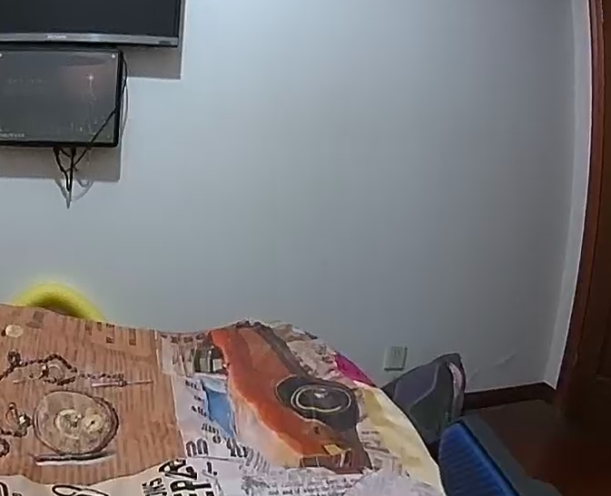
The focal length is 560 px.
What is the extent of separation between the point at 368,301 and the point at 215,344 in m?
0.96

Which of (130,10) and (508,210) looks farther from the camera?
(508,210)

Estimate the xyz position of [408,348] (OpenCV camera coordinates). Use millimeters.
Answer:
(398, 375, 2072)

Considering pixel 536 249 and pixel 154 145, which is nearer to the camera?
pixel 154 145

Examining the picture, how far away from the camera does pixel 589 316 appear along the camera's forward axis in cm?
212.6

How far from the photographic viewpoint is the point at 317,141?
1.81 metres

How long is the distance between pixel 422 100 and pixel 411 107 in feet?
0.18

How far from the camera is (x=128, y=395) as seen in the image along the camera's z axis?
0.82m

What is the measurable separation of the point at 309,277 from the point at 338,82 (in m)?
0.65

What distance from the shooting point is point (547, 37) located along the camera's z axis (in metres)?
2.10

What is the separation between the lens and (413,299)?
203.7 cm

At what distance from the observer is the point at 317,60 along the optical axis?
1.77 metres

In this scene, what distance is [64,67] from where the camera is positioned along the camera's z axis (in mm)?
1431

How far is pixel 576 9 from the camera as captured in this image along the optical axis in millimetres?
2133

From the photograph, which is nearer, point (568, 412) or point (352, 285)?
point (352, 285)

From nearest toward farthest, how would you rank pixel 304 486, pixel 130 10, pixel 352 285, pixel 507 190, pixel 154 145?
pixel 304 486, pixel 130 10, pixel 154 145, pixel 352 285, pixel 507 190

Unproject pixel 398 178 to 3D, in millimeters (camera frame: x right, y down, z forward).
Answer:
(327, -243, 1932)

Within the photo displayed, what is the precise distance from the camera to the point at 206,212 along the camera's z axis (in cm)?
171.5

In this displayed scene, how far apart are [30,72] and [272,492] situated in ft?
4.46

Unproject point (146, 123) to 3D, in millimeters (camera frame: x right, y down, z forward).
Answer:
(-470, -379, 1608)

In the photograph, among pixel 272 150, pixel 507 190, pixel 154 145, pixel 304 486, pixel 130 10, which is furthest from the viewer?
pixel 507 190

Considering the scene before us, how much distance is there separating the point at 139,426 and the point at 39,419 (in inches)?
5.90

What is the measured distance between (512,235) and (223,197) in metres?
1.18
